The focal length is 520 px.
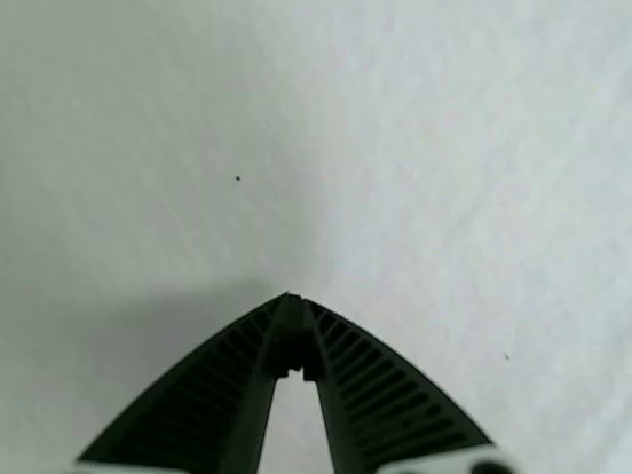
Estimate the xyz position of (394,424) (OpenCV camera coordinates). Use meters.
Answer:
(0.013, 0.030, 0.084)

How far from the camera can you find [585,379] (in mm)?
128

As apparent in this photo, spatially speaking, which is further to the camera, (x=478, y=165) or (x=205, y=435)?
(x=478, y=165)

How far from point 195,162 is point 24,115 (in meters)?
0.044

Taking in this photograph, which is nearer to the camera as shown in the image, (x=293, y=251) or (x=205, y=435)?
(x=205, y=435)

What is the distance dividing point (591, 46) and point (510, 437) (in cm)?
9.7

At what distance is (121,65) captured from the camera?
12.3cm

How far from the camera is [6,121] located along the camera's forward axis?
5.15 inches

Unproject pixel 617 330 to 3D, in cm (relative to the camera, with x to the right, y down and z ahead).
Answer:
(7.3, 2.2, 12.3)

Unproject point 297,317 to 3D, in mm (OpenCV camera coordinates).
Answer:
(-4, 18, 117)

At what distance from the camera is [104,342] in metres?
0.144

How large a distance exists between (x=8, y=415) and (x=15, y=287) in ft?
0.136

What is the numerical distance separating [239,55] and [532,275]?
86mm

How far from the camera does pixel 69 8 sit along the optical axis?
0.121 meters

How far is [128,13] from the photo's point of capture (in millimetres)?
120

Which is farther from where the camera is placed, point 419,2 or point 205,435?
point 419,2

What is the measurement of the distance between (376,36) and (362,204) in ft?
0.124

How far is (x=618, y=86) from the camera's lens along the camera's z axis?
0.359ft

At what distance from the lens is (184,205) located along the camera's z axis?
13.0cm

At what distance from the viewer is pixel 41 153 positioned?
0.132 meters

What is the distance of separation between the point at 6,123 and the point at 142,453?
9.5cm
